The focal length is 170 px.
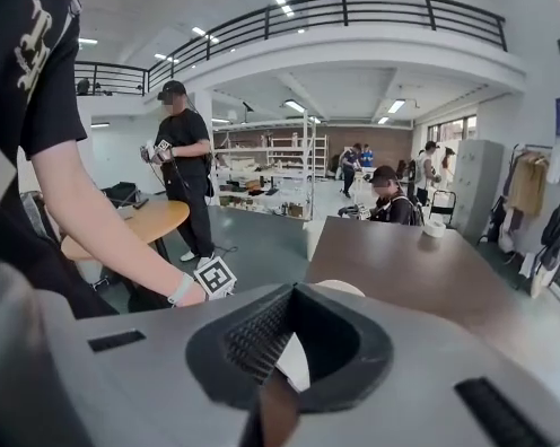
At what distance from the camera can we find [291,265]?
5.985 feet

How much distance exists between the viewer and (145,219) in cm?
109.0

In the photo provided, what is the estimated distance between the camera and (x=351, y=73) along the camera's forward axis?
232.4cm

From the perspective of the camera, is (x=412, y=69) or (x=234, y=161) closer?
(x=412, y=69)

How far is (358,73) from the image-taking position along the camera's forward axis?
7.466 feet

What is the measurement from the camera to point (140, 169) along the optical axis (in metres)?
4.752

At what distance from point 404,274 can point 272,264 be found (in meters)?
1.459

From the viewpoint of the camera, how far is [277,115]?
539.3 centimetres

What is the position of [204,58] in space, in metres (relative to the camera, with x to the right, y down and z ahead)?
(-1.657, -3.356, 2.453)

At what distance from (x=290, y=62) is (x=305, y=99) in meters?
2.289

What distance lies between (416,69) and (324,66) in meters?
1.290

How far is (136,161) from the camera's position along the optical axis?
4.540m

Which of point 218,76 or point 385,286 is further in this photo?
point 218,76

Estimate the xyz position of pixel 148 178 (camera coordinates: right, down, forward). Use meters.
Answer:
(-4.625, -1.430, 5.079)

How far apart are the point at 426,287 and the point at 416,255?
18.9 centimetres

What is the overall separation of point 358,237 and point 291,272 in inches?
42.86

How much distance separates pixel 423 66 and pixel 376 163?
4179 millimetres

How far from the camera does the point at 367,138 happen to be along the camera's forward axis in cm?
483.3

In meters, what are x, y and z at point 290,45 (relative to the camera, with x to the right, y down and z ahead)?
(0.098, -2.415, 1.607)

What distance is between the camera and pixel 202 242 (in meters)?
1.680

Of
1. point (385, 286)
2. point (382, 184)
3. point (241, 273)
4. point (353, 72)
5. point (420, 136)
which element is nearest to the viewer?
point (385, 286)

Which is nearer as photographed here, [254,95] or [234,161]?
[234,161]

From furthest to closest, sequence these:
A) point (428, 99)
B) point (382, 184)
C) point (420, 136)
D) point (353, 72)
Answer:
point (420, 136) > point (428, 99) > point (353, 72) > point (382, 184)
